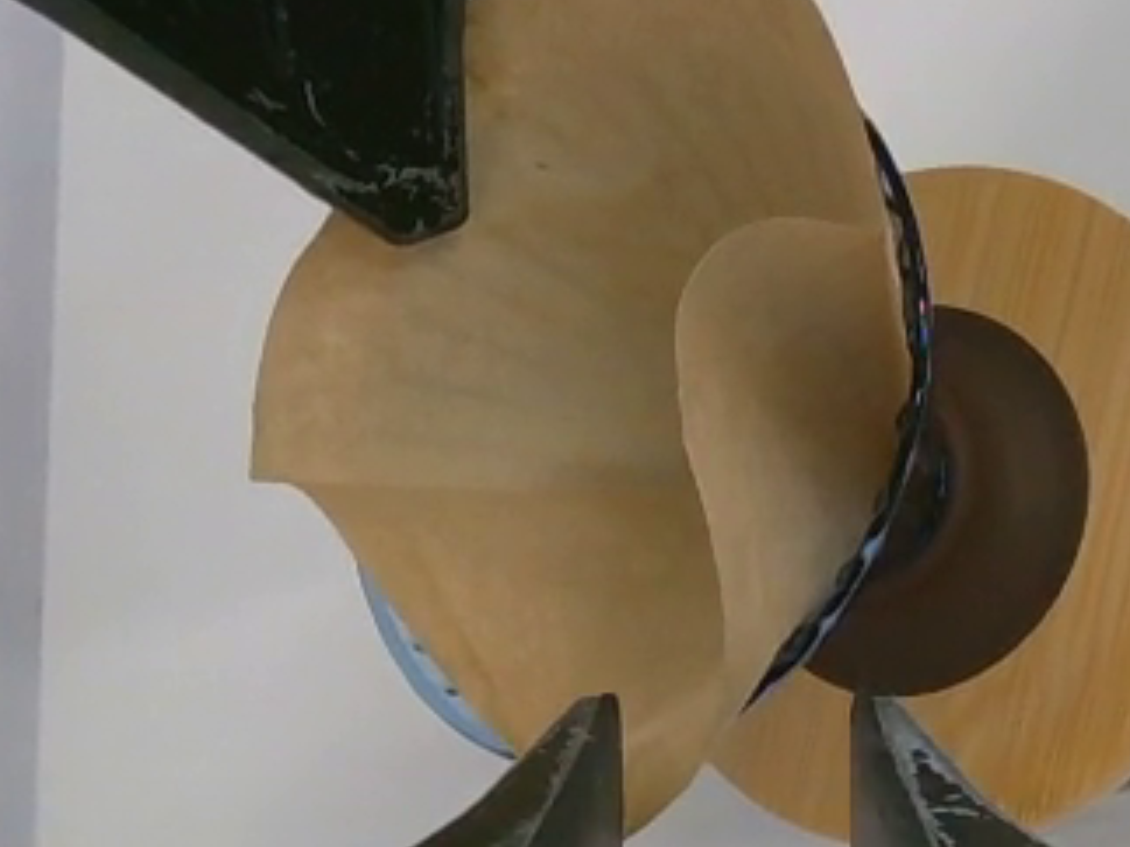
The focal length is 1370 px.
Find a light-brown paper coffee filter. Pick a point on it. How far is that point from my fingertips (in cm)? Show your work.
Where the fingertips would meet: at (733, 727), depth ≈ 14.9 cm
Light-brown paper coffee filter: at (470, 397), depth ≈ 18.6 cm
Ahead = object depth - fingertip depth = 18.6 - 14.9 = 3.7 cm
Right of the fingertips ≈ -3.6 cm
Down from the fingertips ≈ -4.0 cm
Total distance = sqrt(ahead^2 + right^2 + down^2) = sqrt(3.7^2 + (-3.6)^2 + (-4.0)^2) = 6.5 cm
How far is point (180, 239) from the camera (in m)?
0.56
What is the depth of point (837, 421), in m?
0.16
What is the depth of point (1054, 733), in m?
0.22
